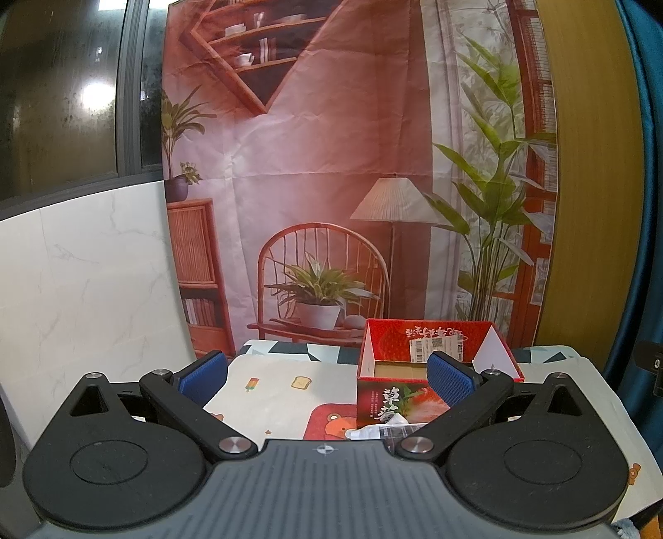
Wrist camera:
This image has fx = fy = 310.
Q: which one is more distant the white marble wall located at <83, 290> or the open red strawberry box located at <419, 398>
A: the white marble wall
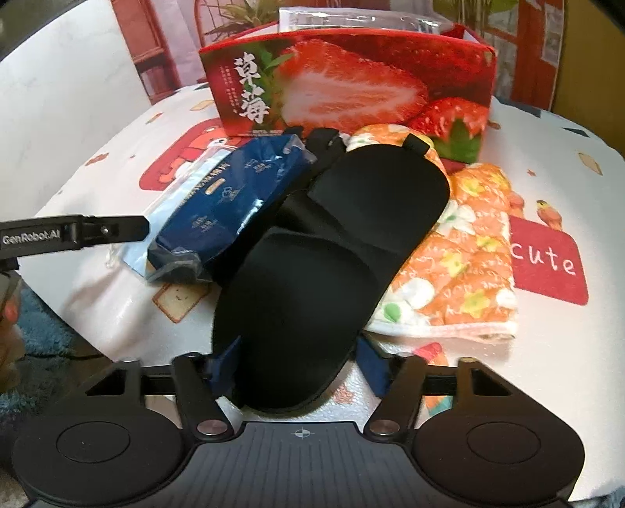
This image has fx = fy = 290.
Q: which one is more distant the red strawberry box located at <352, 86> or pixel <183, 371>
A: the red strawberry box located at <352, 86>
